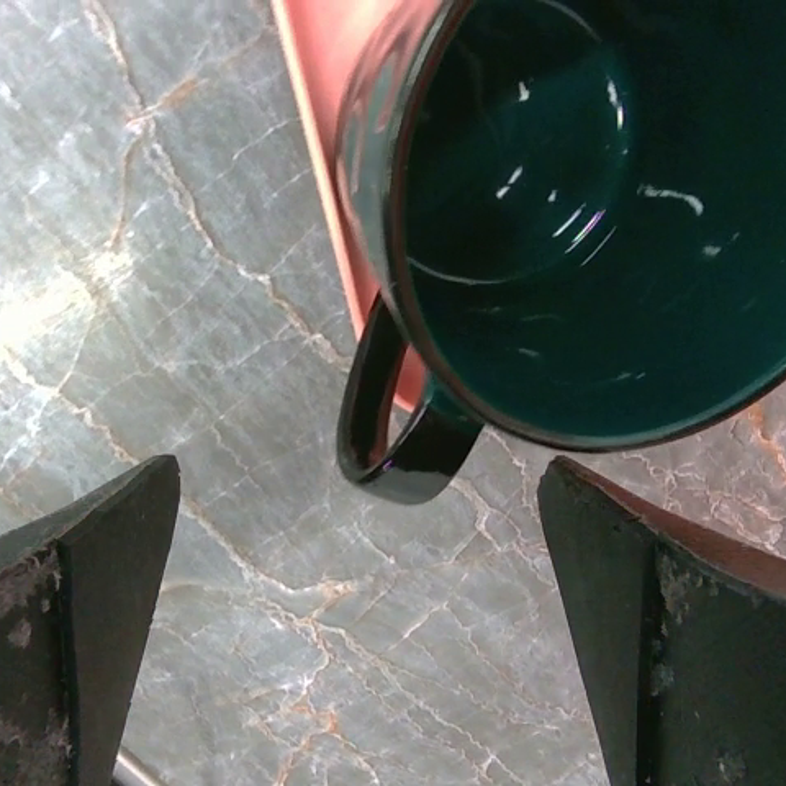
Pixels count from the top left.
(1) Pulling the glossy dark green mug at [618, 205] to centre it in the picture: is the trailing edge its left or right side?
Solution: Right
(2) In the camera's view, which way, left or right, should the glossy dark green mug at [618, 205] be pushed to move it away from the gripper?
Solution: Right
